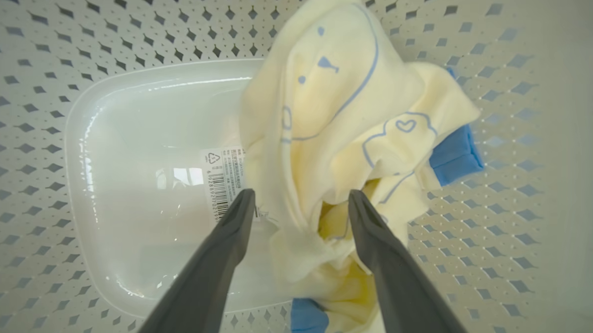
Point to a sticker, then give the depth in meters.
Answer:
(224,179), 0.187 meters

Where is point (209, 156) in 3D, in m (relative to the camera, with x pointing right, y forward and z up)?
(-0.064, 0.183, 0.007)

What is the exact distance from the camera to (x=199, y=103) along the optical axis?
17.0cm

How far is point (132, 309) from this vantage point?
0.607 feet

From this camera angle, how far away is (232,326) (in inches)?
7.61

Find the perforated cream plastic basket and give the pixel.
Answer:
(45,48)

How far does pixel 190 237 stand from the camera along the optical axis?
186mm

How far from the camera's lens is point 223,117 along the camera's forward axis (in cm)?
17.6

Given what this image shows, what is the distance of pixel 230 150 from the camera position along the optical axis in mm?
184

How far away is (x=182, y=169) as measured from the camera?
180mm

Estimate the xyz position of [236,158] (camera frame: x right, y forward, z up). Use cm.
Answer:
(-4.5, 18.6, 0.6)

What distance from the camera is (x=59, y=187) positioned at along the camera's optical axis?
0.545 ft
